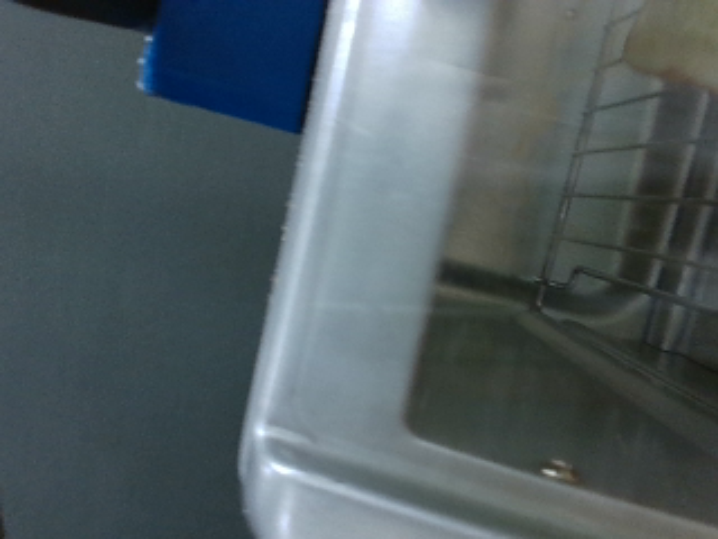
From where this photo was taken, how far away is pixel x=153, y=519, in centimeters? Around 58.4 cm
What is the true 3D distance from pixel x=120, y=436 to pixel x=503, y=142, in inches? Around 16.1 in
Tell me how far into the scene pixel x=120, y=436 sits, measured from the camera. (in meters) Around 0.561 m
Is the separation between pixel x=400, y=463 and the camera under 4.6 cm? Nope
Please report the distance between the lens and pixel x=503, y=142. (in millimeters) Around 320 mm
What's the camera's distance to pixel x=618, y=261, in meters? Around 0.320 m
